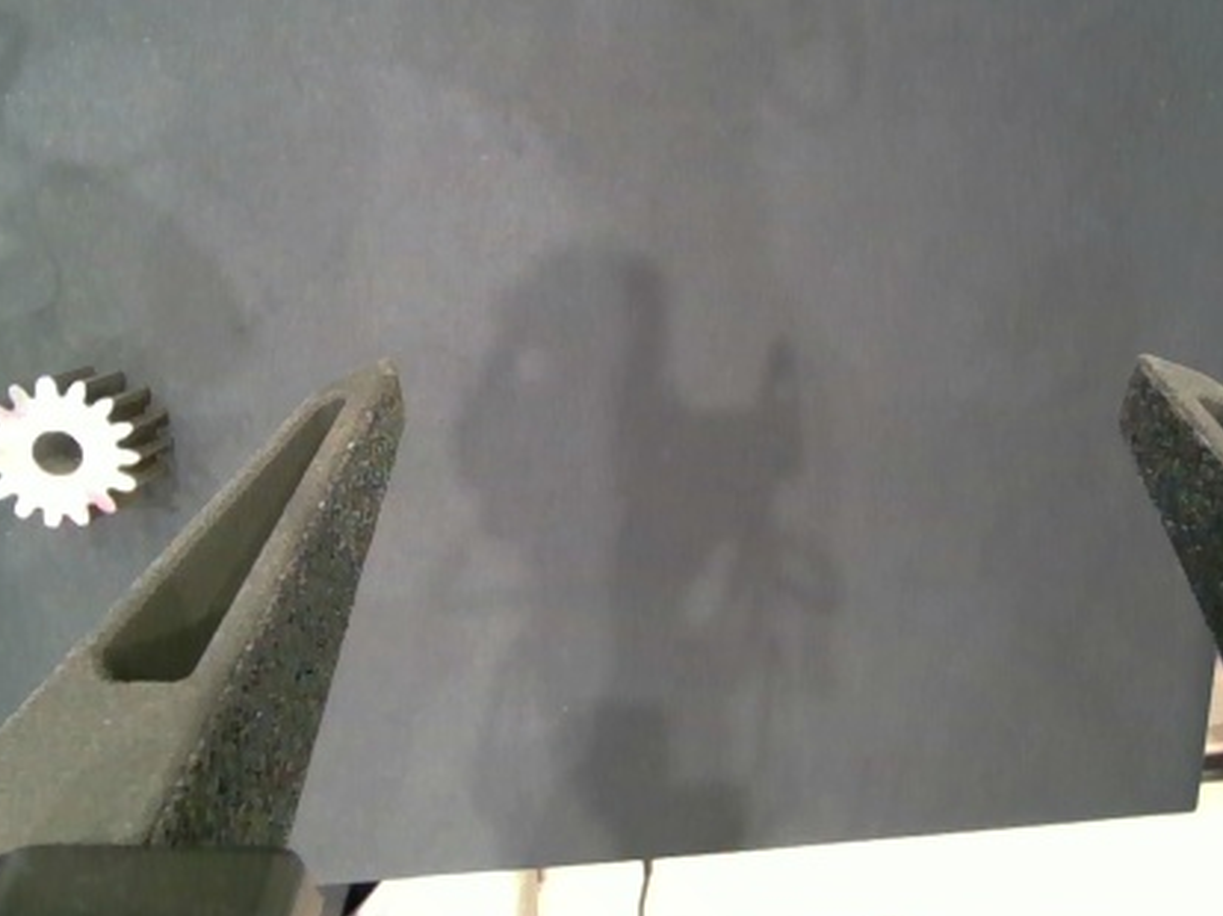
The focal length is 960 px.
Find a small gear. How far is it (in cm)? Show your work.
Position in the image: (75, 435)
Opposite edges: (59, 376), (88, 521)
Size in pixels = sqrt((88 - 59)^2 + (521 - 376)^2) = 148 px
True size: about 4.9 cm
Distance from the camera = focal length * true size / size in pixels = 960 * 4.9 / 148 = 31.8 cm
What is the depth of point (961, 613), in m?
0.398
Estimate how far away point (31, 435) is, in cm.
30.9
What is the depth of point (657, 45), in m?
0.339
